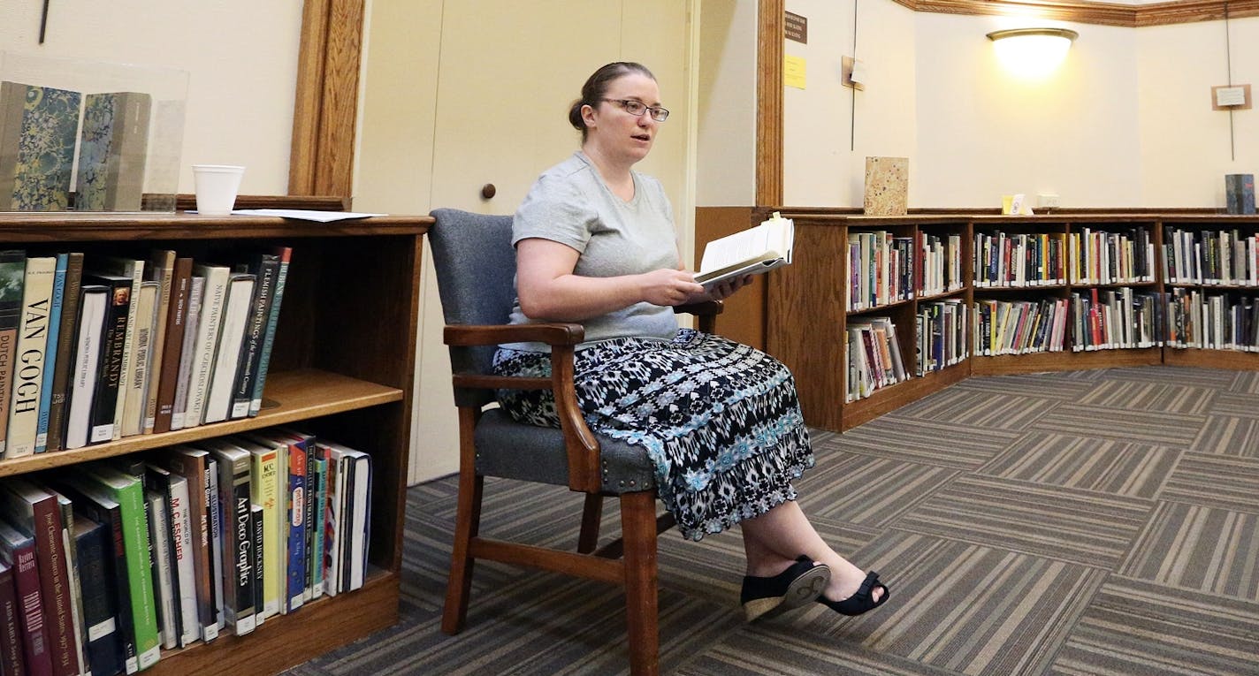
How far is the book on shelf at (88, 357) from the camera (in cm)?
122.5
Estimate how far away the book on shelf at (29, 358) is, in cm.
116.5
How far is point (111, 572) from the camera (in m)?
1.272
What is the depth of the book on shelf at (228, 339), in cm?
140.5
